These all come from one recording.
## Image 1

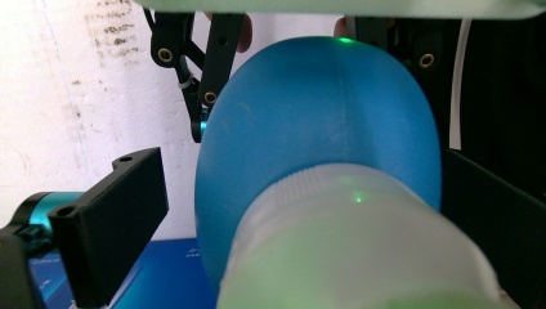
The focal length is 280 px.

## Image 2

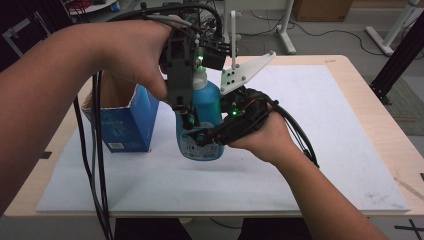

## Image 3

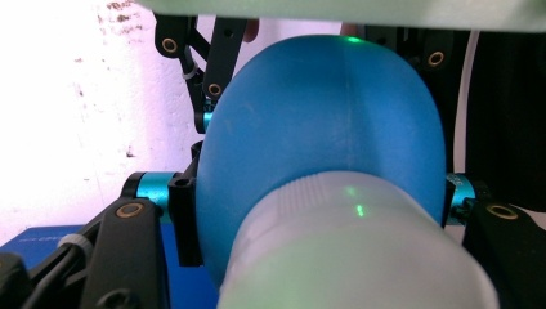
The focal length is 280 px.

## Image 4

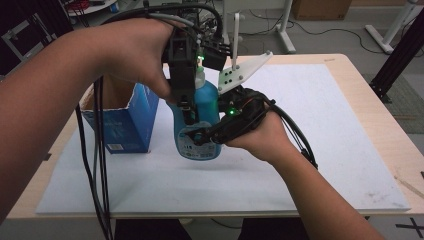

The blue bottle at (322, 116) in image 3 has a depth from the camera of 3.1 in.
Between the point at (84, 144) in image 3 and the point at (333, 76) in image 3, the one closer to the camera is the point at (333, 76) in image 3.
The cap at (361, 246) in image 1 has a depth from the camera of 1.8 in.
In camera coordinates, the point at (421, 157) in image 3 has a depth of 3.3 in.
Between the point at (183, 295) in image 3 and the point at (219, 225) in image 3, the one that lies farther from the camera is the point at (183, 295) in image 3.
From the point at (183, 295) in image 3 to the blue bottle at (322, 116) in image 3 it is 8.0 in.
